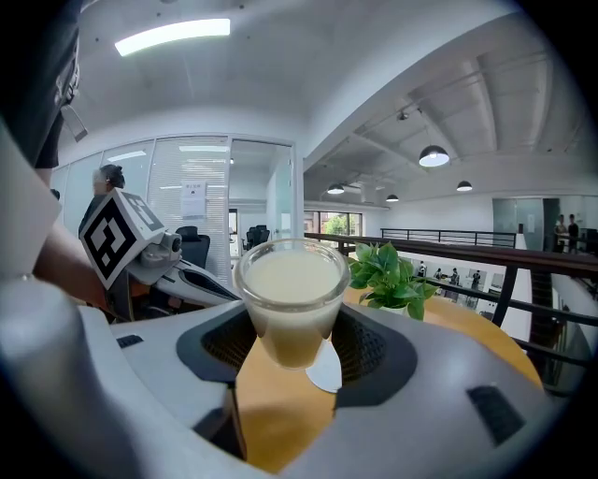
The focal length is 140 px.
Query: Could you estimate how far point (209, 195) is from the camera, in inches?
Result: 64.5 inches
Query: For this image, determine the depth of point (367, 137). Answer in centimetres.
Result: 289.9 centimetres
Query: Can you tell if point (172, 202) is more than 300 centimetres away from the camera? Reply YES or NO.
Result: NO
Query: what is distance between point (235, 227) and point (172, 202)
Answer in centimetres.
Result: 294.0 centimetres
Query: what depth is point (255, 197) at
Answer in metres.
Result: 4.307 metres
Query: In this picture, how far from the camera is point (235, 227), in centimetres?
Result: 437.9 centimetres
